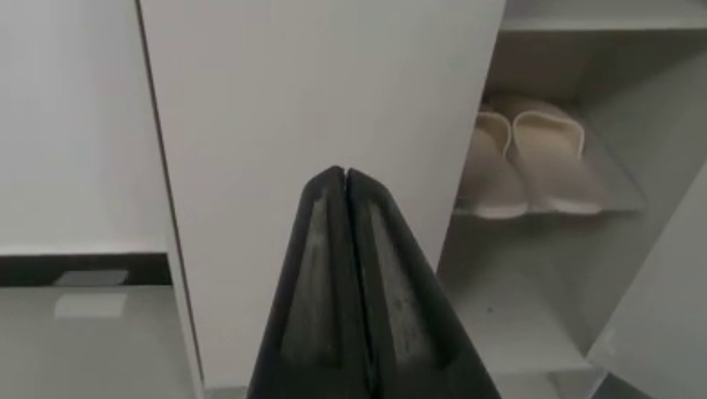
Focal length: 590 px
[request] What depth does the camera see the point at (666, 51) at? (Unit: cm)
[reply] About 70.3 cm from the camera.
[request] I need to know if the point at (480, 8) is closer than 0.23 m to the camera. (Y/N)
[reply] N.
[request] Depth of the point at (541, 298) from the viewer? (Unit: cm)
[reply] It's 92.4 cm away.
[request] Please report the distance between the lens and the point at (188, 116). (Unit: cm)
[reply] It's 45.7 cm away.
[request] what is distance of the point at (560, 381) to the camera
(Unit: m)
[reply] The point at (560, 381) sits about 0.934 m away.
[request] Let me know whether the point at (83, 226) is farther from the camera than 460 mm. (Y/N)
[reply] Y.
